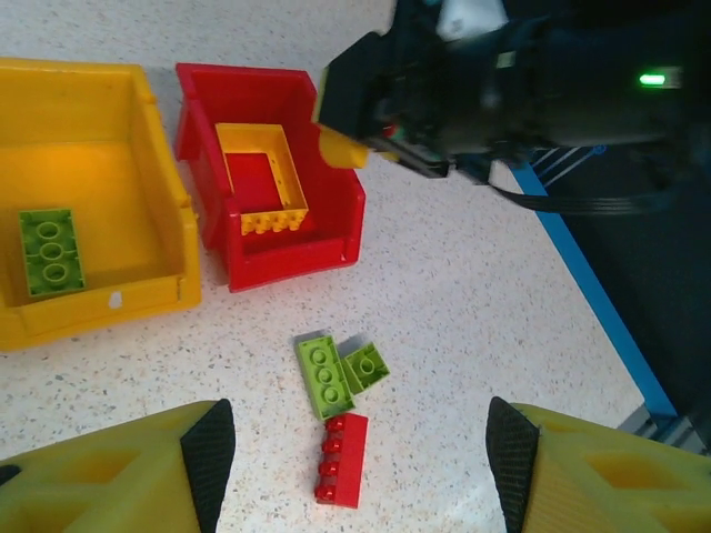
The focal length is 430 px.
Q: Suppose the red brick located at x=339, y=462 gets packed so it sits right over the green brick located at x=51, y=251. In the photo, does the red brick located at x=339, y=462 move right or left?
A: left
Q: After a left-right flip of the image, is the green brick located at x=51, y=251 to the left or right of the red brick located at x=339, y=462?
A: right
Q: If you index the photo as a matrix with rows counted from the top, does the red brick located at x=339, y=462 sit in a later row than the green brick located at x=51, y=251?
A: yes
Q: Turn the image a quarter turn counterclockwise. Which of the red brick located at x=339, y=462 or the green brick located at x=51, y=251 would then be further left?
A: the green brick
